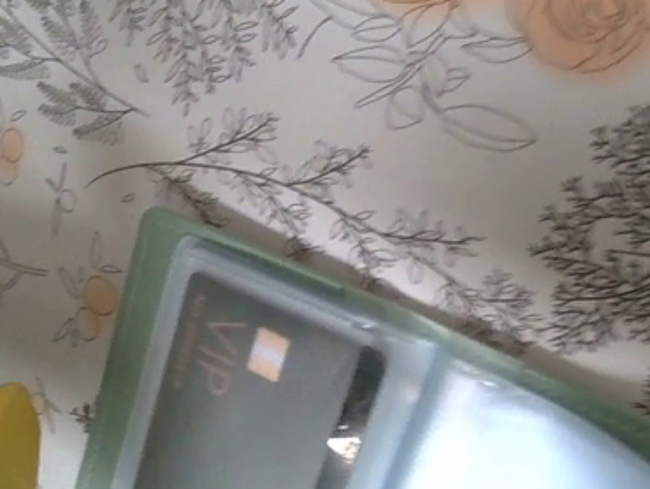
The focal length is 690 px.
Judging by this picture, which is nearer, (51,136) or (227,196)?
(227,196)

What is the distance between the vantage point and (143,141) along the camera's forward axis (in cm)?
18.9

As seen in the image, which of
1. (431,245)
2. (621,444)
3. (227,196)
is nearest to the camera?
(621,444)

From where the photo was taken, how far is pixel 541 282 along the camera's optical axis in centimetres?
14.1

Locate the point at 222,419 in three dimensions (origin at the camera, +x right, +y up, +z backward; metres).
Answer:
(-0.025, -0.042, -0.163)

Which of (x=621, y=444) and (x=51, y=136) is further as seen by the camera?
(x=51, y=136)

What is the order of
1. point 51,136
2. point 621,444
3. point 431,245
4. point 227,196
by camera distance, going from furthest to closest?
point 51,136 → point 227,196 → point 431,245 → point 621,444

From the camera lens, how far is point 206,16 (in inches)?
7.07

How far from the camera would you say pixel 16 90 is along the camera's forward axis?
21.1 cm

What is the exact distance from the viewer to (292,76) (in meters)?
0.168

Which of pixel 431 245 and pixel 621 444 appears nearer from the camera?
pixel 621 444

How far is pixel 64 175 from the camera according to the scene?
0.203 m

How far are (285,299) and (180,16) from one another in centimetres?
8.3

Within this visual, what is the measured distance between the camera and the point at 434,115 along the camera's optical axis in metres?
0.152

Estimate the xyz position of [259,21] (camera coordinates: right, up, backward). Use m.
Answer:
(-0.016, 0.054, -0.172)

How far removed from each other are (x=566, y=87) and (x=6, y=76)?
16.6cm

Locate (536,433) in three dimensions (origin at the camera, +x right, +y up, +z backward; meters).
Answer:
(0.043, -0.038, -0.136)

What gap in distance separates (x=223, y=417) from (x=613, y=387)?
0.287 feet

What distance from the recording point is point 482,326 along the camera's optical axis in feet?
0.482

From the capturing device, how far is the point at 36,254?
0.208 m

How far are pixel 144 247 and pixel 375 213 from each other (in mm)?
62

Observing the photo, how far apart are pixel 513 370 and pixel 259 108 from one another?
0.087m

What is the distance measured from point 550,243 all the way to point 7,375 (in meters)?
0.169
